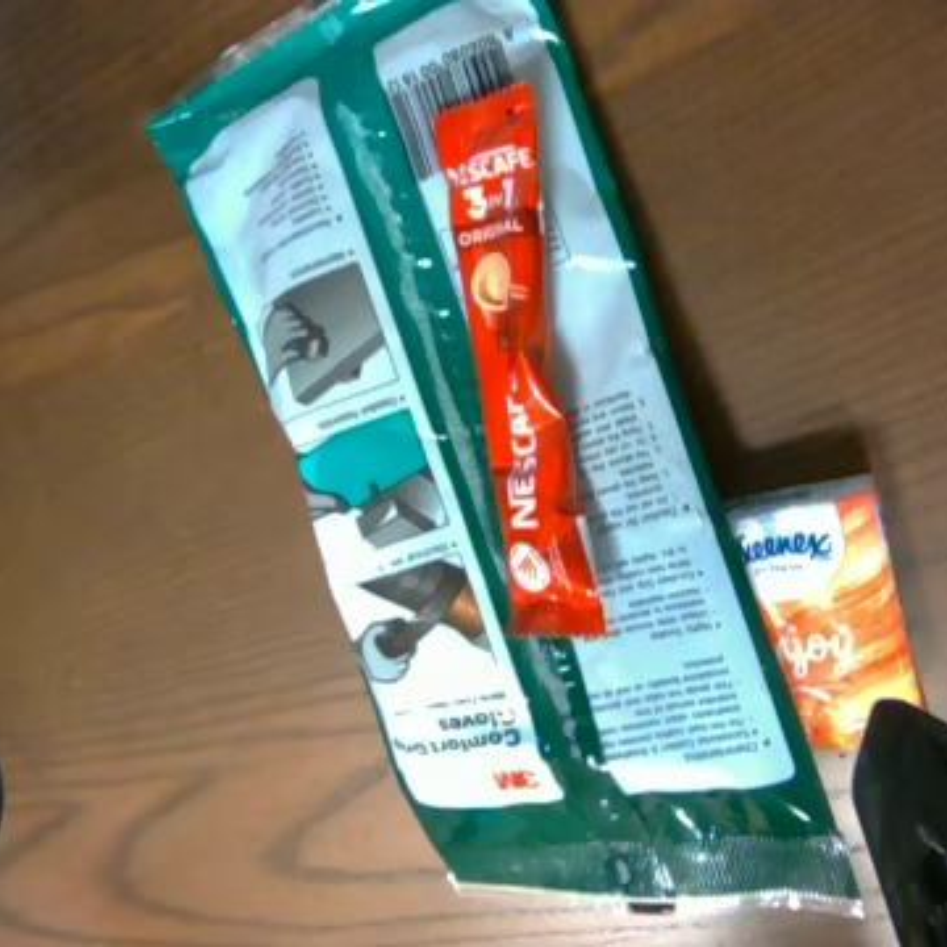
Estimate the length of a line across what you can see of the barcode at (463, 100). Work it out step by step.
Physical size ≈ 3.6 cm
Edge pixels: (400, 134), (511, 75)
Apparent size = √((511 − 400)² + (134 − 75)²) = 126 px
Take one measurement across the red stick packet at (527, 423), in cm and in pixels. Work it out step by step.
Physical size ≈ 15.4 cm
Edge pixels: (484, 97), (555, 634)
Apparent size = √((555 − 484)² + (634 − 97)²) = 542 px
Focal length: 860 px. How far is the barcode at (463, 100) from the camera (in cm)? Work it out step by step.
Distance = focal length × physical size / apparent size = 860 × 3.6 / 126 = 24.6 cm
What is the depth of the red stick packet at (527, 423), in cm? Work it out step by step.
Distance = focal length × physical size / apparent size = 860 × 15.4 / 542 = 24.4 cm
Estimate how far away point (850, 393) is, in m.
0.245
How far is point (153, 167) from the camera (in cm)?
30.4
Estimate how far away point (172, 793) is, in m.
0.373
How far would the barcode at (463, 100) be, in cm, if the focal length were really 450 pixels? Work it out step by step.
Distance = focal length × physical size / apparent size = 450 × 3.6 / 126 = 12.9 cm
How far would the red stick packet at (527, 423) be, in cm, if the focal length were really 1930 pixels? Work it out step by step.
Distance = focal length × physical size / apparent size = 1930 × 15.4 / 542 = 54.8 cm
